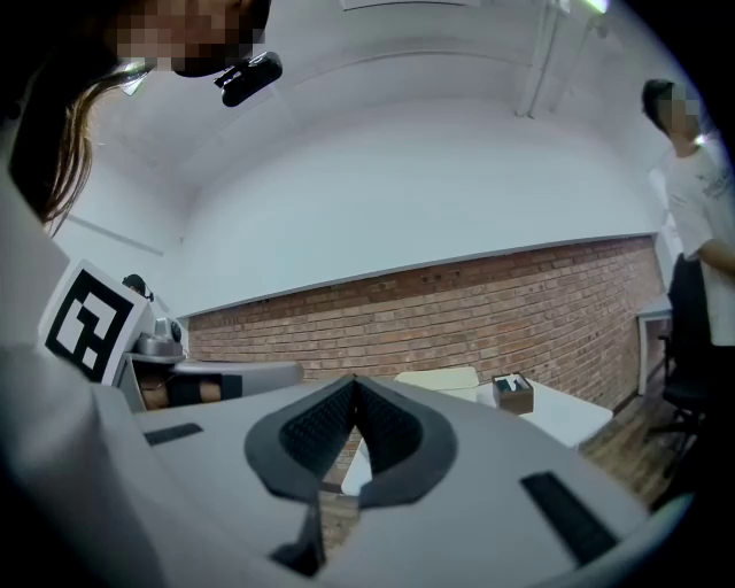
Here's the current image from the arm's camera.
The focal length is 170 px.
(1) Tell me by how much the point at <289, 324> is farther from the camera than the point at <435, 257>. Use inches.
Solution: 10.9 in.
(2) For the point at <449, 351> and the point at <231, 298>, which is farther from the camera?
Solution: The point at <231, 298>.
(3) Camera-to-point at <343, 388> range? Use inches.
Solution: 3.8 in.
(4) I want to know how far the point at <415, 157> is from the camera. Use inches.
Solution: 36.2 in.
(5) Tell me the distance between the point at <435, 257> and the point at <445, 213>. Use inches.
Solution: 10.7 in.
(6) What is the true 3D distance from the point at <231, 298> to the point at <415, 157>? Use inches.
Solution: 60.8 in.
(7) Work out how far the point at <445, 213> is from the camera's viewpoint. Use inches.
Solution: 32.8 in.
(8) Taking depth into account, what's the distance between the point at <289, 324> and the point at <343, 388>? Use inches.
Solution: 43.4 in.
